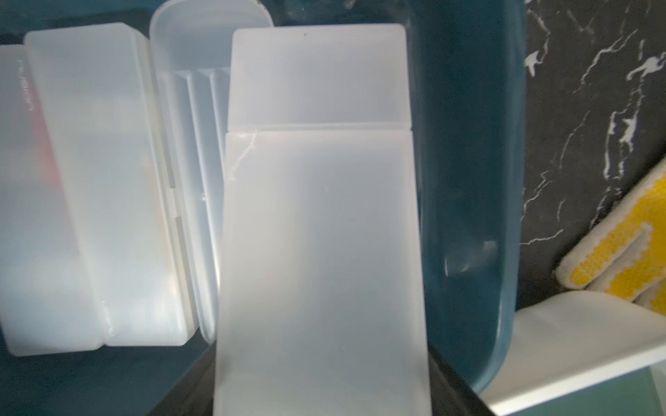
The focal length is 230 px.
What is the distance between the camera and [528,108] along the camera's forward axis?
165mm

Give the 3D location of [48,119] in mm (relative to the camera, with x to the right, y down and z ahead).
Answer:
(-169, -53, 143)

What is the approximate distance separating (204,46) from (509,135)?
0.16 meters

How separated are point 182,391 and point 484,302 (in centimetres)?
13.4

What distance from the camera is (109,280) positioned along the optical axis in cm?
16.2

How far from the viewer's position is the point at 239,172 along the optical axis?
0.08 m

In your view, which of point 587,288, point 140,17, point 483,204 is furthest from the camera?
point 587,288

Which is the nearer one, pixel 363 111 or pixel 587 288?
pixel 363 111

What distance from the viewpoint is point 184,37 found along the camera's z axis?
0.13m

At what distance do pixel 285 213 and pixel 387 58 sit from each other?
72 mm

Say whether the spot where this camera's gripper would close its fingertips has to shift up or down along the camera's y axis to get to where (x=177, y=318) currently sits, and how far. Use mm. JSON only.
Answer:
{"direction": "down", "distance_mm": 21}

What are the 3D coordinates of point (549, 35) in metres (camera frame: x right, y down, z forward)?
(0.153, -0.110, 0.157)

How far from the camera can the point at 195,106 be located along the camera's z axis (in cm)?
14.1

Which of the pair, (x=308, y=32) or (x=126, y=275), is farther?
(x=126, y=275)

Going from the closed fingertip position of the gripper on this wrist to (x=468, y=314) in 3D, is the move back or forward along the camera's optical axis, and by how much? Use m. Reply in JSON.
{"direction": "forward", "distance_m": 0.034}

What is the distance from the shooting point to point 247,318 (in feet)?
0.24

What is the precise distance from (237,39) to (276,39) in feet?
0.05

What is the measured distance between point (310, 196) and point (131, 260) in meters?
0.15

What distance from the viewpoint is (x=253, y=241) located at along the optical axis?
0.08m

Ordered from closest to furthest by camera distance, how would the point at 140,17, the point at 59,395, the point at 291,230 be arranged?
the point at 291,230
the point at 140,17
the point at 59,395

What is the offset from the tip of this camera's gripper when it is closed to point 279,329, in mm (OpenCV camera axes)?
(-14, -16, -22)

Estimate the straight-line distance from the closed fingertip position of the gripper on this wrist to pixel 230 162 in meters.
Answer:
0.08

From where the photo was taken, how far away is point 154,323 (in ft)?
0.55

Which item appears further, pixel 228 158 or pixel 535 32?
pixel 535 32

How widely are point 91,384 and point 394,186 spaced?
0.24 meters

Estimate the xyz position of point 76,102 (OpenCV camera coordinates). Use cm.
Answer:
(-15.0, -6.1, 14.1)

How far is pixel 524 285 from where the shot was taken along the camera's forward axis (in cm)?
18.9
